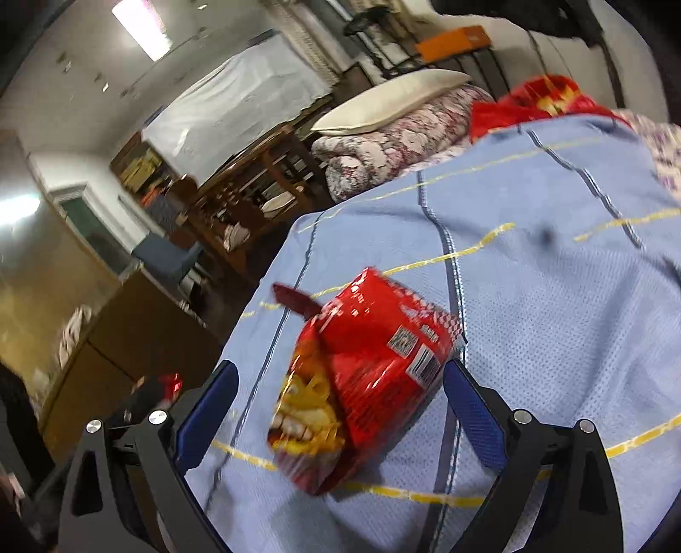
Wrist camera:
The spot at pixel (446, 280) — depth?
16.7 cm

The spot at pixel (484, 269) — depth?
15.2 cm

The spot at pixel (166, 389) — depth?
13.8 cm

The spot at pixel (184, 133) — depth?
214.9 cm

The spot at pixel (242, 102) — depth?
225.0 cm

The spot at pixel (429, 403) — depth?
11.8 cm

